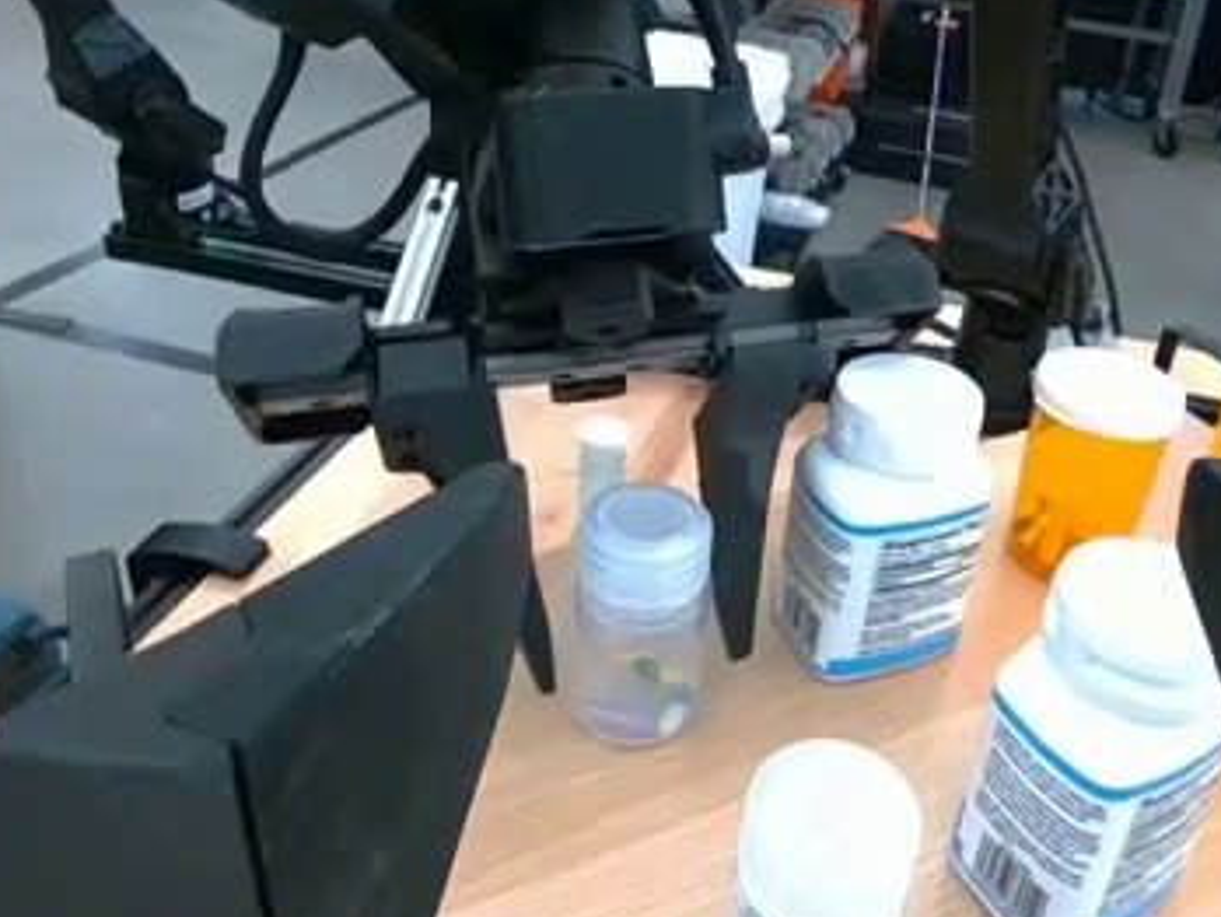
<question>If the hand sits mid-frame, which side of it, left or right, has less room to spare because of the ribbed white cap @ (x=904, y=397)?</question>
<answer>right</answer>
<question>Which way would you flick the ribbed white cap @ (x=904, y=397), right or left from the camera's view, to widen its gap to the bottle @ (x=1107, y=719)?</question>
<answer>left</answer>
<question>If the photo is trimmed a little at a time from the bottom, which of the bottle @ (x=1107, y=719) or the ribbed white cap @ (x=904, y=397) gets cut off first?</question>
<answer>the bottle</answer>
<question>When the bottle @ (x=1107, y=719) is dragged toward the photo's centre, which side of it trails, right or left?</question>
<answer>right</answer>
